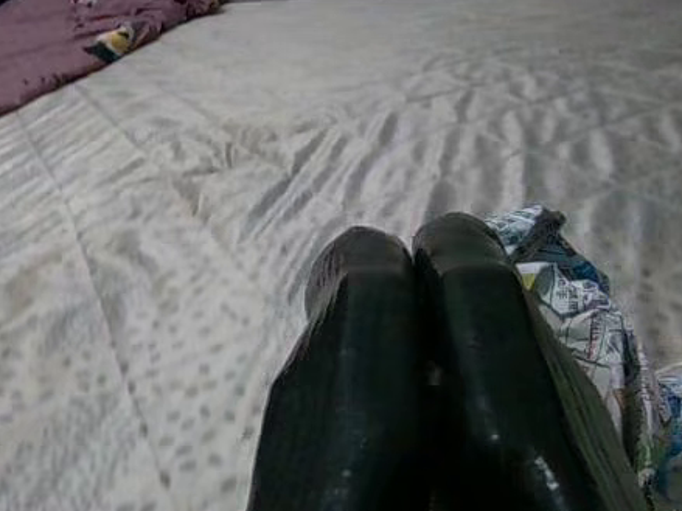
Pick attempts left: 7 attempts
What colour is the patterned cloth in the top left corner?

The cloth in the top left corner is mostly purple.

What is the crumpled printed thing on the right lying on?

Sheet

how far apart the crumpled wrapper @ <594, 322> and the surface at <221, 36>
A rough figure will do.

115 cm

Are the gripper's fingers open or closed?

They look closed

Range to the surface at <142, 168>? A rough figure will do.

65 cm

Calculate the distance from the surface at <56, 465> to the surface at <0, 382>. A rough figure will do.

9 cm

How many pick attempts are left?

There are 7 attempts left.

the depth at the crumpled wrapper @ <594, 322>? A rough figure will do.

10 cm

